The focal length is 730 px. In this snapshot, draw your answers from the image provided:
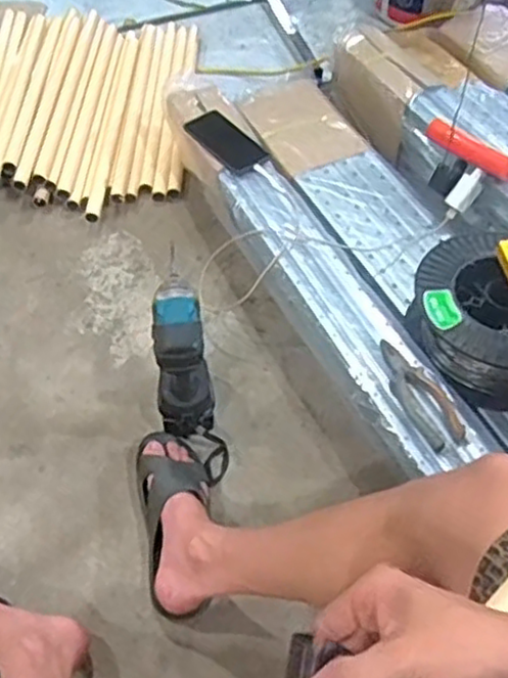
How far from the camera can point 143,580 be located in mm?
949

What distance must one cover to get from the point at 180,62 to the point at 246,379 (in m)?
0.776

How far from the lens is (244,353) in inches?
45.98

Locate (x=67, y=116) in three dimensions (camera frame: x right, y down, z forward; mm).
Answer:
(-370, -443, 1426)

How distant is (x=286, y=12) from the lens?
1.739m

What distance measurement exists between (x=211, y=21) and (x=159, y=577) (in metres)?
1.322

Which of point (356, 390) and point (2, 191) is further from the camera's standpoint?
point (2, 191)

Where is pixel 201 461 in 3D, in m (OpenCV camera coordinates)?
(-0.074, 0.173, 1.041)

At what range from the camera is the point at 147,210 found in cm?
135.9

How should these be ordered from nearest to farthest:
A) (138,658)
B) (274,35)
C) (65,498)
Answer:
(138,658)
(65,498)
(274,35)

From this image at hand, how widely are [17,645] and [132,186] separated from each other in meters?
0.842

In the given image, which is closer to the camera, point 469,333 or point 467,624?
point 467,624

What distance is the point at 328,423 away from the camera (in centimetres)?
109.3

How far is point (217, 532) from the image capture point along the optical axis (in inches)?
34.30

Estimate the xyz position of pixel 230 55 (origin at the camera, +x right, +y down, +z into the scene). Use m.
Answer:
(-0.054, -0.649, 1.657)

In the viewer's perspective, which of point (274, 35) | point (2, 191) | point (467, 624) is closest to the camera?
point (467, 624)

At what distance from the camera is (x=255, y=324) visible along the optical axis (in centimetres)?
120.6

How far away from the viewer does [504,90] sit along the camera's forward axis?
1.453 metres

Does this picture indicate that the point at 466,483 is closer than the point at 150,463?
Yes

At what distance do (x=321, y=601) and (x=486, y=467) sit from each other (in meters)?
0.239

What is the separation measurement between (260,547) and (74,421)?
16.56 inches

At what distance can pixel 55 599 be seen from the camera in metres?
0.932

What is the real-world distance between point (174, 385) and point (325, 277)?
26.8 cm
